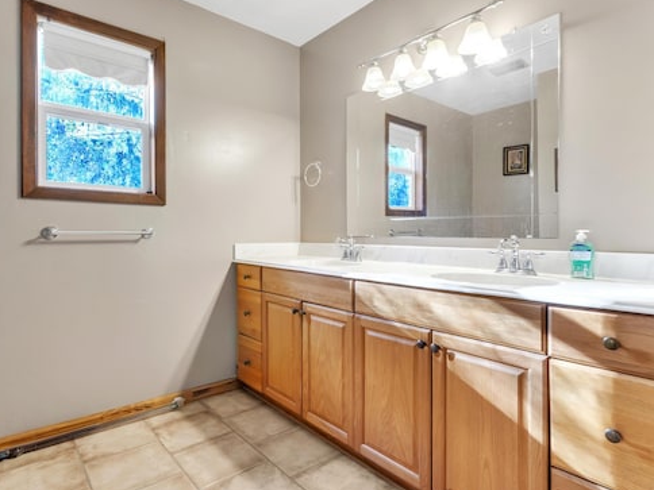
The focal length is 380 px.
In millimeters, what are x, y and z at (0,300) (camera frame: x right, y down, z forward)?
(-1495, 252, 1671)

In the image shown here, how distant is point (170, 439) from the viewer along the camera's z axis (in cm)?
187

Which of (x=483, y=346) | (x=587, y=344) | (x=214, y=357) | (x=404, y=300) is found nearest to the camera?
(x=587, y=344)

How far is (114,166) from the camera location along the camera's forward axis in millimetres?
2021

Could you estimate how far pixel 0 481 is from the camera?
1519 mm

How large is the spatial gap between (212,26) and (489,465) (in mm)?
2632

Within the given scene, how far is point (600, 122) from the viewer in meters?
1.46

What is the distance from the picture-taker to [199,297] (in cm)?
230

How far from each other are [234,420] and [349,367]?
84cm

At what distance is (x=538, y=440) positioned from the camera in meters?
1.10

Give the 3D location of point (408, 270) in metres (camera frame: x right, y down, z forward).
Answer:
(0.39, 0.12, 1.85)

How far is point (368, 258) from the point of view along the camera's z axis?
233 centimetres

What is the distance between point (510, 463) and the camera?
117cm

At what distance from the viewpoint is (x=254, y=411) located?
219 centimetres

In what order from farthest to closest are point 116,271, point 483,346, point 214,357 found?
1. point 214,357
2. point 116,271
3. point 483,346

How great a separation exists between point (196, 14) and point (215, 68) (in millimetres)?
323

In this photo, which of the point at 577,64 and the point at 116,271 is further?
the point at 116,271

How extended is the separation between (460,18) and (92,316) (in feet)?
7.76

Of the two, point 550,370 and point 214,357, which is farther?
point 214,357

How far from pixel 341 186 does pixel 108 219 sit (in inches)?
54.2

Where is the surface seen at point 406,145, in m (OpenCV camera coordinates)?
(0.44, -0.57, 2.15)

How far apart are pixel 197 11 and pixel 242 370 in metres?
2.25

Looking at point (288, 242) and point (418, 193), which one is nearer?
point (418, 193)
